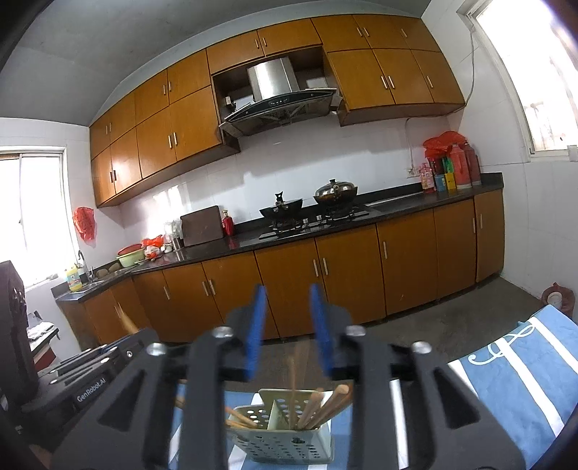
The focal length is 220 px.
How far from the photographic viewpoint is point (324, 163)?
1755 mm

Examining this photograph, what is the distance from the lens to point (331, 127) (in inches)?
66.68

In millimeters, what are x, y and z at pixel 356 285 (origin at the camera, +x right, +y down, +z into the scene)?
(427, 312, 1334)

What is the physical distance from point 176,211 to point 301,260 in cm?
138.5

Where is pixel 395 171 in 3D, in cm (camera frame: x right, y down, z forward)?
(92.5, -54.9, 169.8)

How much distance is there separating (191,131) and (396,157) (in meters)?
1.694

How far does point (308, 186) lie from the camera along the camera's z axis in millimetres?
1803

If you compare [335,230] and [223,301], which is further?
[223,301]

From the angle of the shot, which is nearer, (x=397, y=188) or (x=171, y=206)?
(x=397, y=188)

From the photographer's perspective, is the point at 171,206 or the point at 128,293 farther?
the point at 171,206

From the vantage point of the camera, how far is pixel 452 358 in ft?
2.713

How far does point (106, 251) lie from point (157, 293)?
3.176 feet

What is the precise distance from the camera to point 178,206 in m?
1.960

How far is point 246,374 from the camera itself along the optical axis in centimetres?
6.9

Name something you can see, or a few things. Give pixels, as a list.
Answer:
- caddy (285, 438)
- striped cloth (512, 380)

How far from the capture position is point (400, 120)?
5.261 feet

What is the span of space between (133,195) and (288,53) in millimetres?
2007

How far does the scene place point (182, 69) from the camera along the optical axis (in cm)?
133.4
